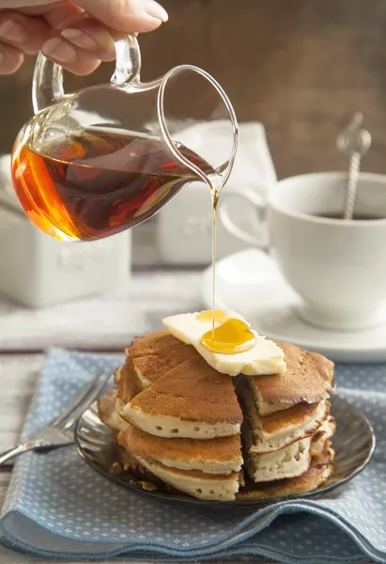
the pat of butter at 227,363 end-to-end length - 6.6cm
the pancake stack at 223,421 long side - 11.7cm
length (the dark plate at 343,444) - 15.3cm
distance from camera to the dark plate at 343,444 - 73.4cm
